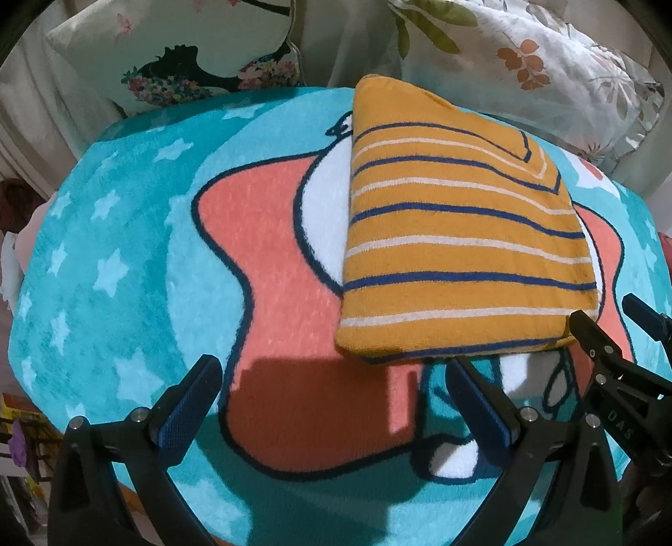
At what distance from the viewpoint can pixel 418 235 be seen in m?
0.149

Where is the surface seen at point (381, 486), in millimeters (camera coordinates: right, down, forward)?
(31, 145, 135)

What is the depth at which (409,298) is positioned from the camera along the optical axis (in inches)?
5.50

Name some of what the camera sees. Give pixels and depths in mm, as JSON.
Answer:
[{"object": "cartoon blanket", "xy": [122, 231], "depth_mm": 222}, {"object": "striped garment", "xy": [458, 249], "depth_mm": 146}]

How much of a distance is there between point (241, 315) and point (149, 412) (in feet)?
0.419

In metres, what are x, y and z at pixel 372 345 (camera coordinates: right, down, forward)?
(0.019, 0.039, 0.138)

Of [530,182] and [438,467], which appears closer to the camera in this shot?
[438,467]

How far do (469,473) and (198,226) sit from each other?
0.307m

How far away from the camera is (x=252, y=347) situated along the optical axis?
17.7 centimetres

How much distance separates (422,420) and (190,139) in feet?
1.278

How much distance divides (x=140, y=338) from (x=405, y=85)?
1.259 ft

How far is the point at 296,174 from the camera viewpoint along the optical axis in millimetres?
240

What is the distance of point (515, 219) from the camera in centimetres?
15.4

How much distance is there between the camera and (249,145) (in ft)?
0.859

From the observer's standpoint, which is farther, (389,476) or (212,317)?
(212,317)

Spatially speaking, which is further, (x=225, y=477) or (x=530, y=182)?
(x=530, y=182)

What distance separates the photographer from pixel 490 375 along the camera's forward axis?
16.5 centimetres

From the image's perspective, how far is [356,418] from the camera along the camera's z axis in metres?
0.157
